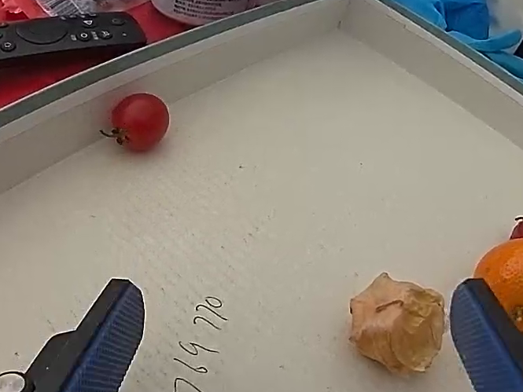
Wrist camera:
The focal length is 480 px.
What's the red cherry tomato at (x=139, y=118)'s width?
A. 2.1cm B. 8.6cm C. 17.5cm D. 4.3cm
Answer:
A. 2.1cm
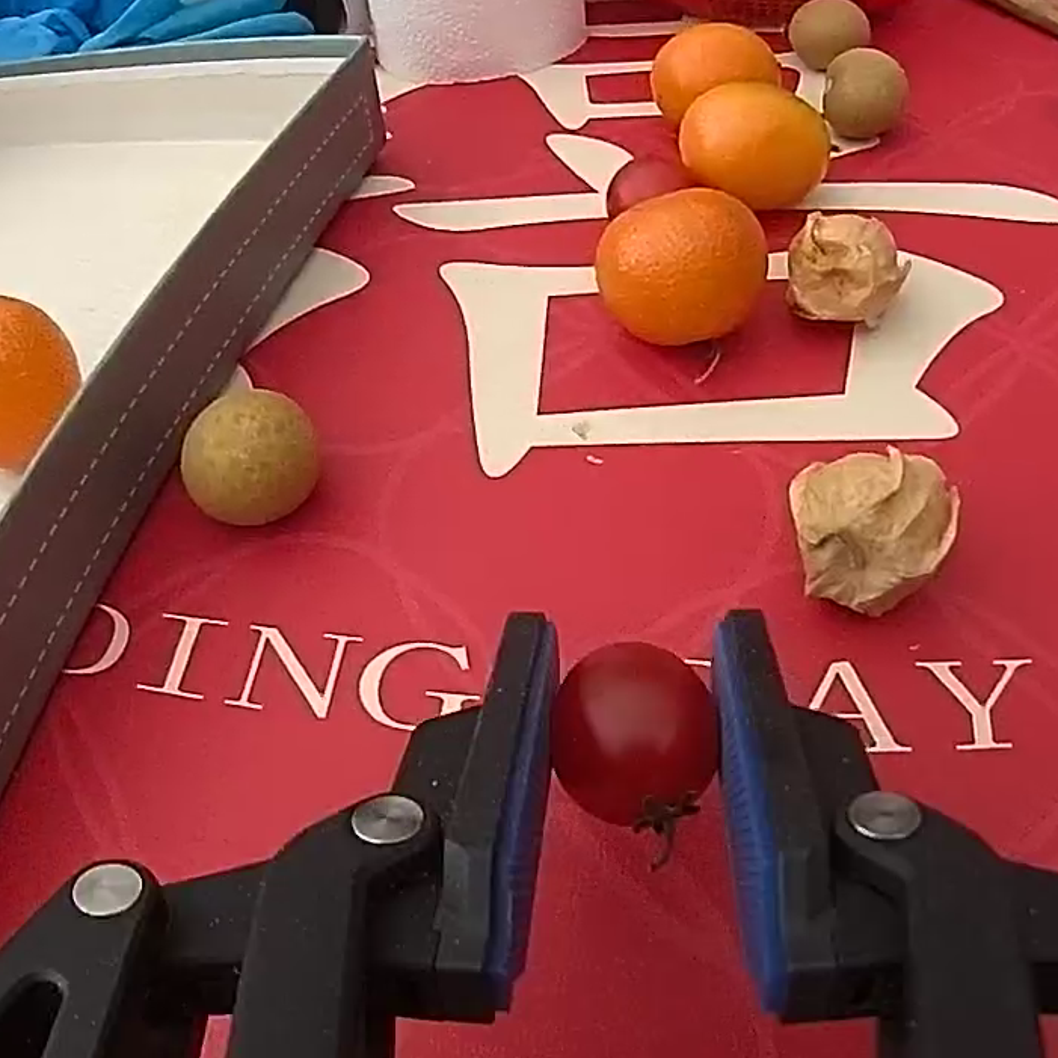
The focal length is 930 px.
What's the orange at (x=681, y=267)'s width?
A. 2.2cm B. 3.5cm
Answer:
B. 3.5cm
